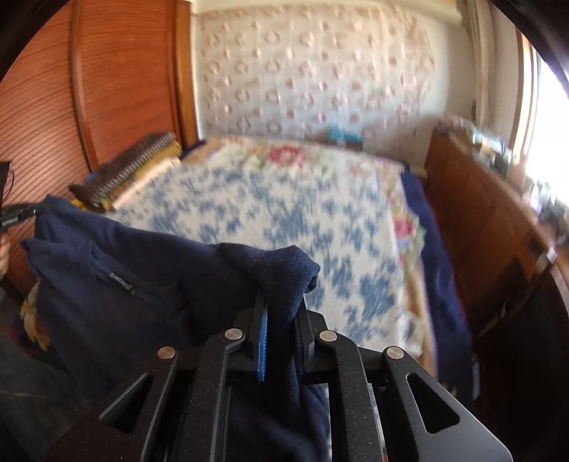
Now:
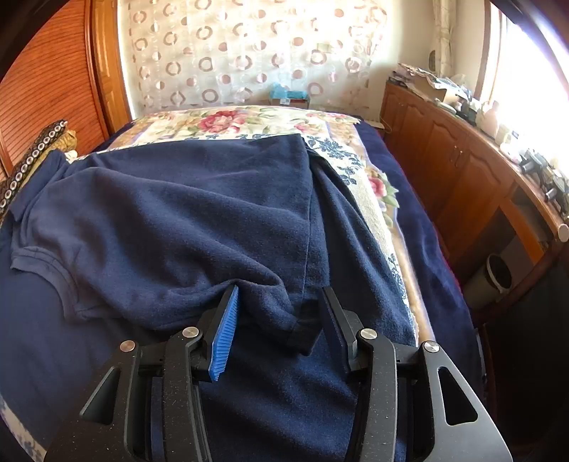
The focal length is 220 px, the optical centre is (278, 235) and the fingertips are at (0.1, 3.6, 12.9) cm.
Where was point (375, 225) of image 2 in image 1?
[390, 255]
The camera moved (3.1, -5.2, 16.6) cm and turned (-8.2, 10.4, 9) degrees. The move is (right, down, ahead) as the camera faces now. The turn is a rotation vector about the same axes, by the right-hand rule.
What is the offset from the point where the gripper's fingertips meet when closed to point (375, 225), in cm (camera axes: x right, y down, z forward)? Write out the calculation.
Match in image 1: (390, 255)
Lens distortion: too large to triangulate
Estimated depth ≈ 17.0 cm
Right of the camera ≈ 8.1 cm
Down from the camera ≈ -0.9 cm
From the fingertips = (right, down, depth) − fingertips = (8.1, -0.9, 17.0) − (0.1, 3.6, 12.9) = (8.0, -4.5, 4.1) cm
Between the fingers? no
